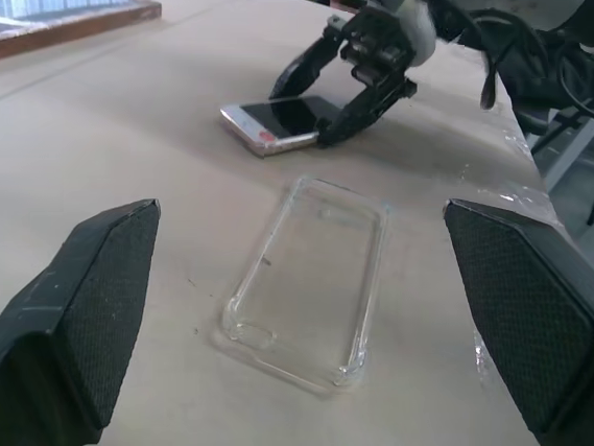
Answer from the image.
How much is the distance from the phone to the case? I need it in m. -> 0.136
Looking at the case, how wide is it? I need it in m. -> 0.056
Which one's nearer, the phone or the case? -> case
